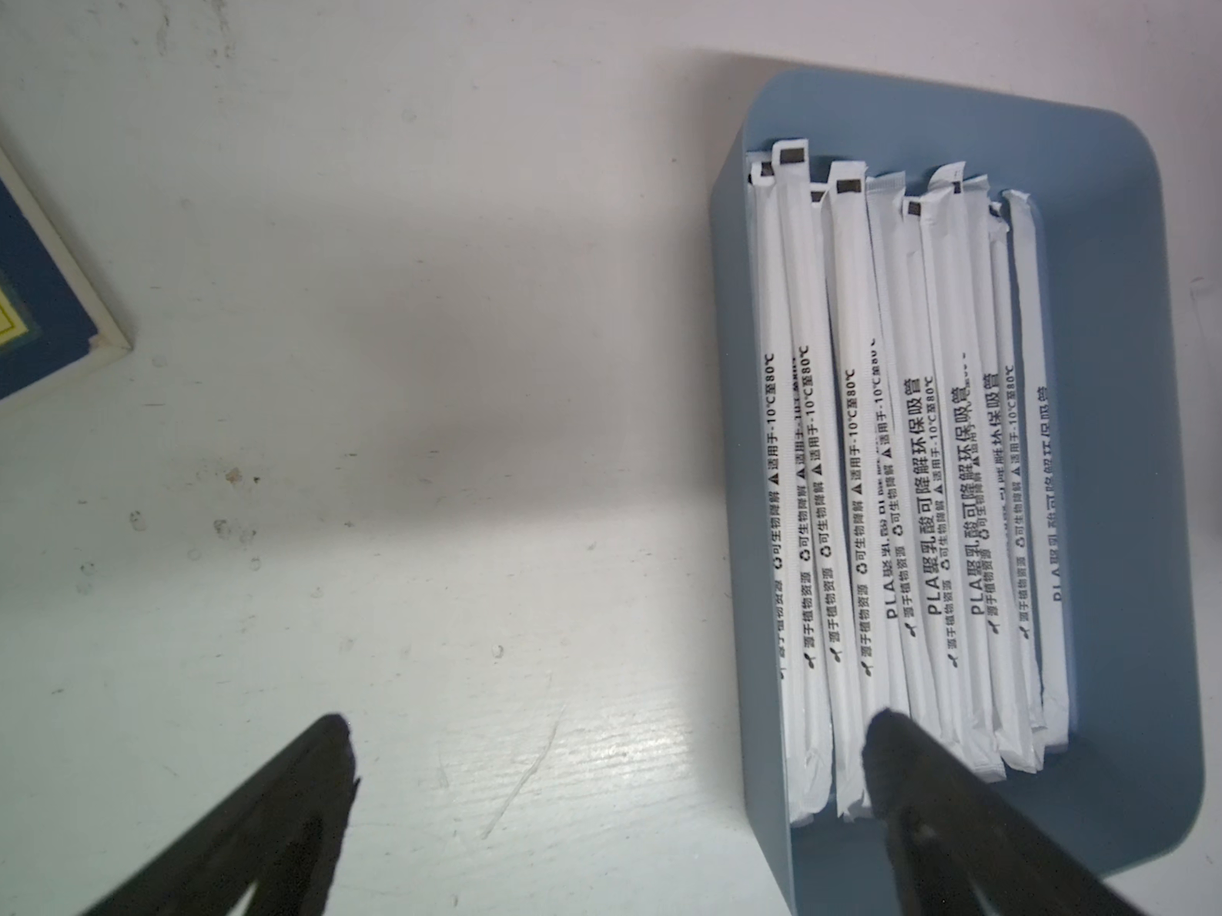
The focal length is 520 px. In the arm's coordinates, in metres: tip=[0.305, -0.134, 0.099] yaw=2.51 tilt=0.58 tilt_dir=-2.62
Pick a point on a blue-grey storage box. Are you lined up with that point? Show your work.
Blue-grey storage box: at (1116, 795)
Where the gripper would land: (557, 614)
Offset right in the picture ≈ 0.233 m
Offset up in the picture ≈ -0.081 m
Picture right, in the arm's axes = (cos(yaw), sin(yaw)) = (cos(2.51), sin(2.51)) = (-0.807, 0.590)
Picture up, in the arm's axes = (-sin(yaw), cos(yaw)) = (-0.590, -0.807)
Move = offset right * picture right + offset up * picture up = 0.233 * (-0.807, 0.590) + (-0.081) * (-0.590, -0.807) = (-0.140, 0.203) m
Goal = tip + move = (0.305, -0.134) + (-0.140, 0.203) = (0.165, 0.069) m
Length of the move = sqrt((-0.140)^2 + 0.203^2) = 0.247 m
Lined up (within 0.02 m)? 0.247 >= 0.02, so no
